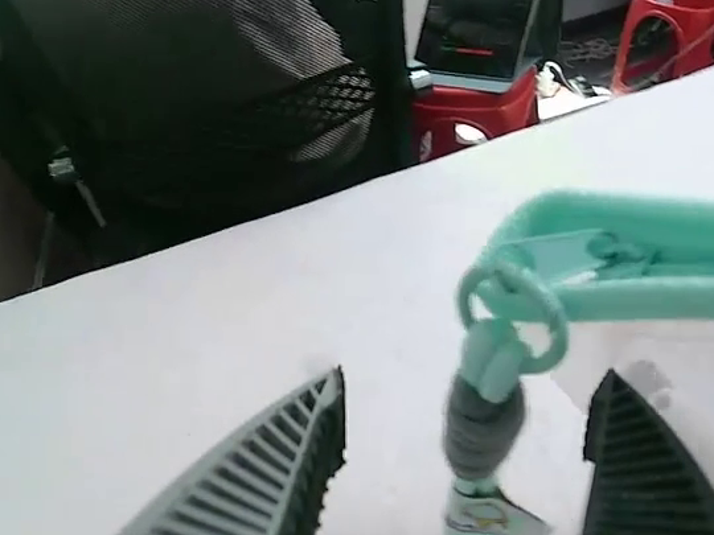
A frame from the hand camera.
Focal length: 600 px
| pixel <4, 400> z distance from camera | 40.3 cm |
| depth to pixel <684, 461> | 8.9 cm |
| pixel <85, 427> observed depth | 36.6 cm |
